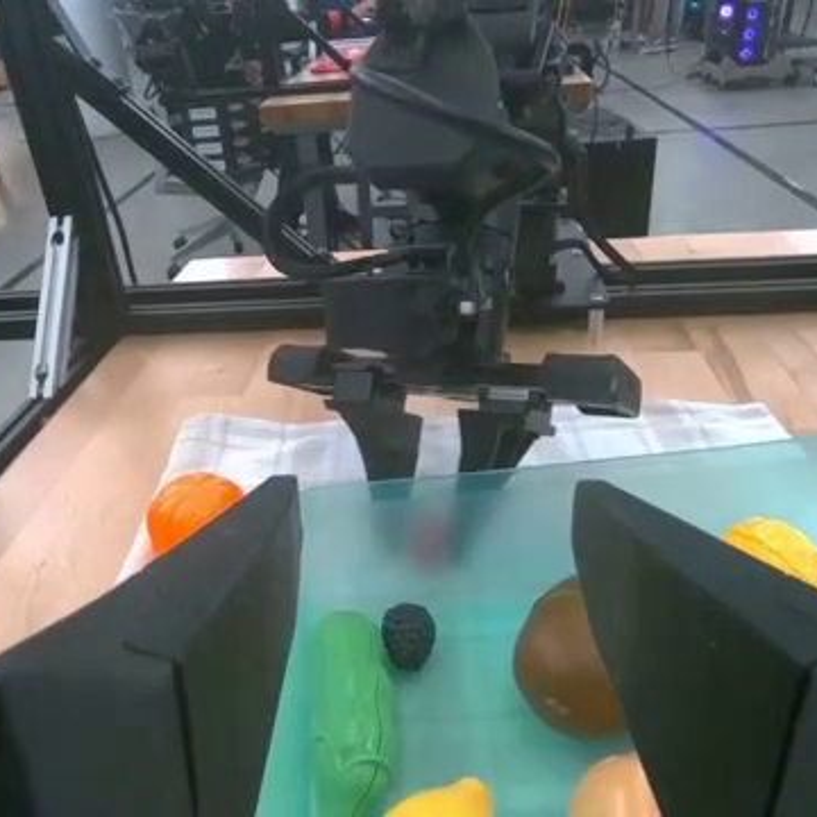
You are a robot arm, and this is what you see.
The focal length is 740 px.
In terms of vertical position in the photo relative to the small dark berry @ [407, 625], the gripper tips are further up.
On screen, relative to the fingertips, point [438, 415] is higher.
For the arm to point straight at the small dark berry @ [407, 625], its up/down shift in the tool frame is 5.4 in down.
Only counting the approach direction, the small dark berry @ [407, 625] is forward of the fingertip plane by 6.2 in.
